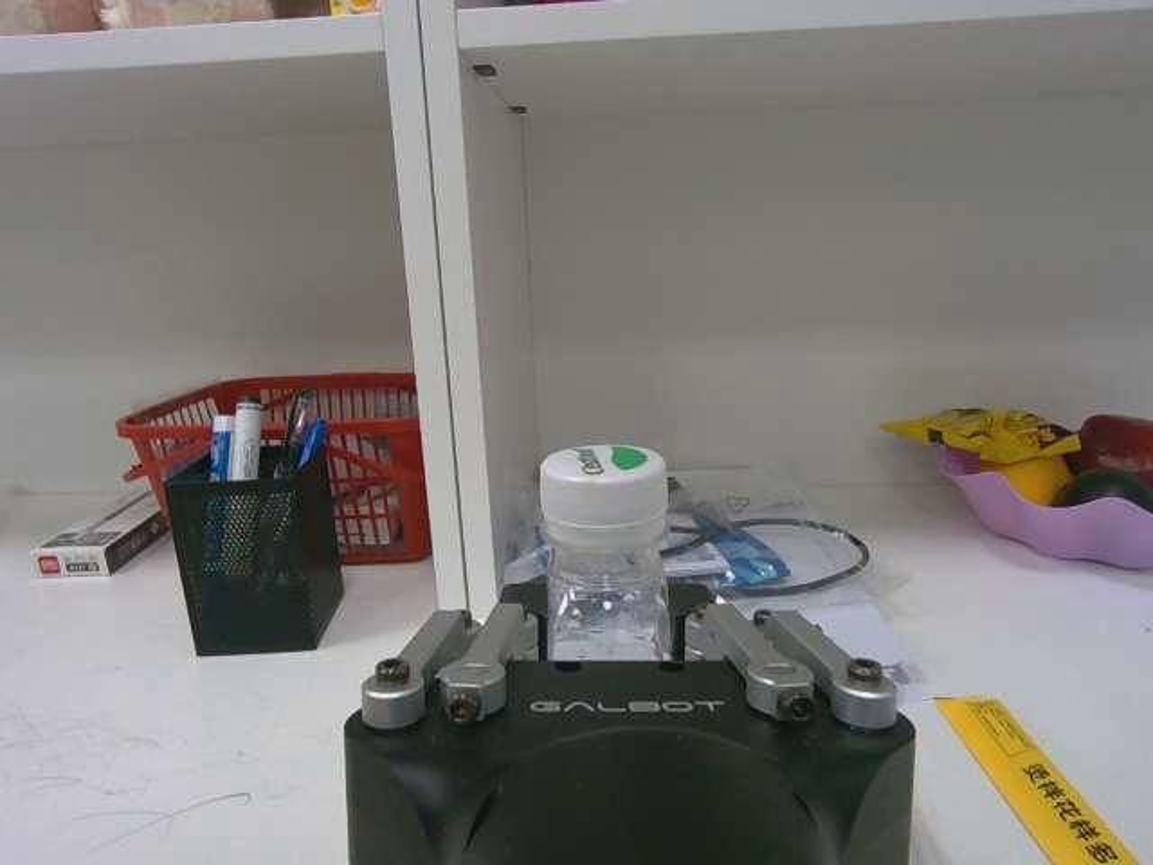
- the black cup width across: 9.2 cm
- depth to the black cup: 40.3 cm
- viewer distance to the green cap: 17.7 cm
